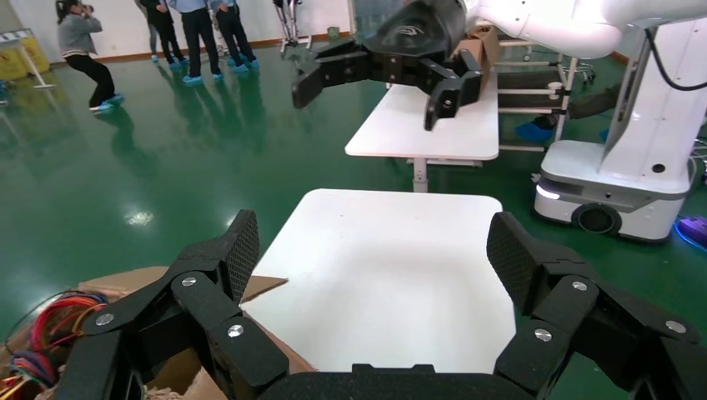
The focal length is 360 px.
> How far does the surface at (x=664, y=324) lie from the point of view of this shot?
around 9.3 cm
> How much is the distance from the surface at (x=396, y=31) to the surface at (x=684, y=381)?
around 31.1 cm
> How far away from the viewer does the surface at (x=147, y=348) sit?
around 9.7 cm
> Find the distance between the surface at (x=396, y=31) and the camera.
around 32.0 cm
> Figure out whether the surface at (x=684, y=381) or the surface at (x=112, y=310) is nearer the camera.
the surface at (x=684, y=381)
